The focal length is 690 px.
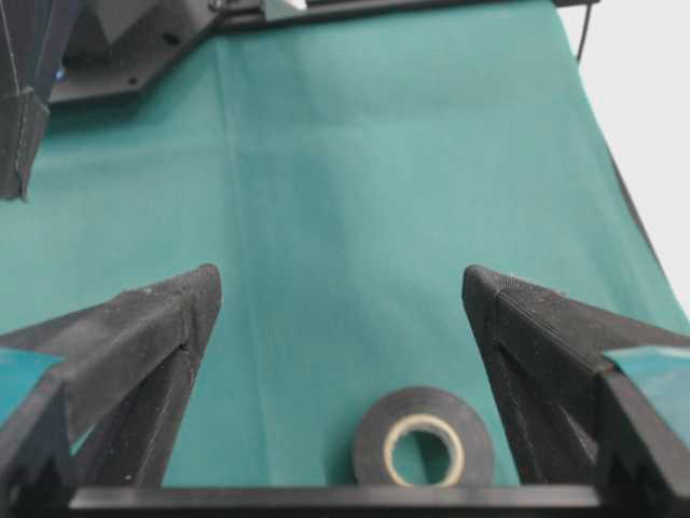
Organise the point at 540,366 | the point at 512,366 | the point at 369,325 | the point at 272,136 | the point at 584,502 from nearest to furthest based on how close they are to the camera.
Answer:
the point at 584,502
the point at 540,366
the point at 512,366
the point at 369,325
the point at 272,136

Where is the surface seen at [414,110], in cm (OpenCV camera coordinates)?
(5.2, -9.3, 44.4)

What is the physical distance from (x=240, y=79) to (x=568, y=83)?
218 mm

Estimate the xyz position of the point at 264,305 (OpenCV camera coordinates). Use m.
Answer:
(-0.038, 0.029, 0.378)

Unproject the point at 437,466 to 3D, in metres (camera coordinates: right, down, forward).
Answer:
(0.051, 0.104, 0.336)

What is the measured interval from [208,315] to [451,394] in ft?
0.68

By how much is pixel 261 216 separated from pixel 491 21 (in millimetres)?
223

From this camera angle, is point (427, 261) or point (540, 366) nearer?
point (540, 366)

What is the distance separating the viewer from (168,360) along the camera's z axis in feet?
0.47

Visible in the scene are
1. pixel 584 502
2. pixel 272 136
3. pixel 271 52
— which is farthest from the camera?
pixel 271 52

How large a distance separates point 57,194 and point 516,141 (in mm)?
285

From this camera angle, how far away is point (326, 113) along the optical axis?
0.44 m

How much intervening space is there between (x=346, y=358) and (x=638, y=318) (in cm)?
16.3

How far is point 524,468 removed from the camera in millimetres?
127

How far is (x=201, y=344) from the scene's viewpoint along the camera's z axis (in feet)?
0.51

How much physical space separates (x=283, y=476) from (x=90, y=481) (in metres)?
0.22

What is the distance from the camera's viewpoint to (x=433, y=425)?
33.2cm

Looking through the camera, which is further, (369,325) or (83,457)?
(369,325)

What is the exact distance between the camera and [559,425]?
0.13m

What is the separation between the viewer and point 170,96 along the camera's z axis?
1.468 ft

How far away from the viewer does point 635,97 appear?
17.82 inches

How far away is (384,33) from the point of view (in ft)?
1.56

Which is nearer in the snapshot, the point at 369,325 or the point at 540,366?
the point at 540,366
